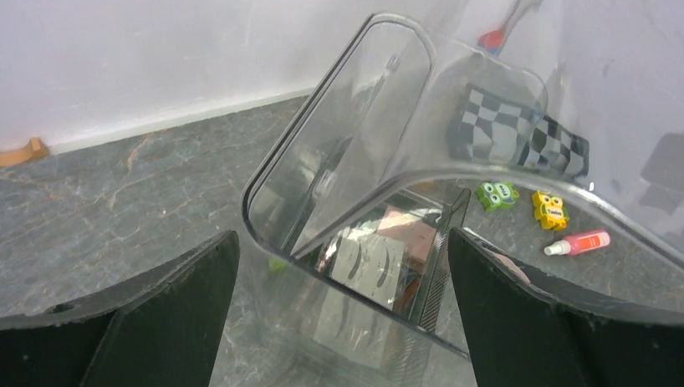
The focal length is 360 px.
Query: How far is the worktop at <138, 191> to the pink tube at <579, 241>?
A) 129.8 inches
B) 59.8 inches
C) 27.5 inches
D) 281.8 inches
Result: C
Query: How far is the white eyebrow card at <367, 267> to the brown palette at <410, 237>?
A) 5.4 inches
B) 1.5 inches
C) 2.9 inches
Result: C
Query: How far is the point at <443, 264> to the point at <21, 308>?
A) 50.3 inches
B) 31.5 inches
C) 19.7 inches
D) 12.3 inches
Result: C
Query: How far is the point at <667, 308> to the point at <202, 191>?
A) 57.1 inches
B) 30.8 inches
Result: B
Query: How far is the point at <11, 257> to the point at <90, 201>?
A) 2.2 inches
B) 7.8 inches
C) 4.2 inches
Result: C
